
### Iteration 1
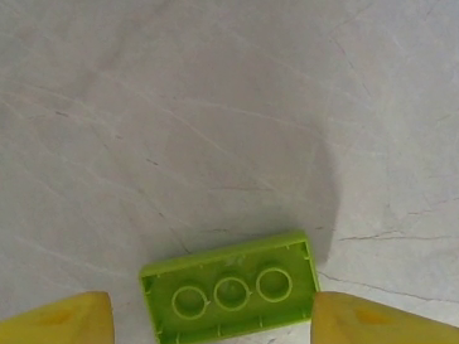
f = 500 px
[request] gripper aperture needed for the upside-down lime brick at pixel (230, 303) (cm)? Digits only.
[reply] 3.3
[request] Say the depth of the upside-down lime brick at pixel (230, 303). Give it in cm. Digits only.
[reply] 18.4

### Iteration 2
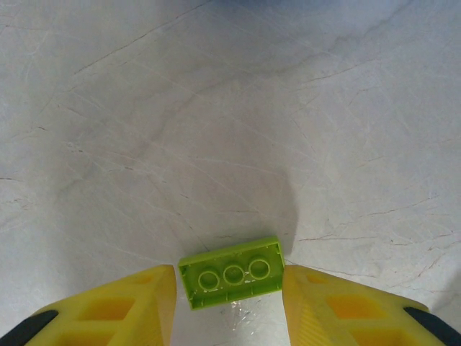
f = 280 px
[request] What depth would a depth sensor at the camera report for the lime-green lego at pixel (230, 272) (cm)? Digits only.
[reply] 17.5
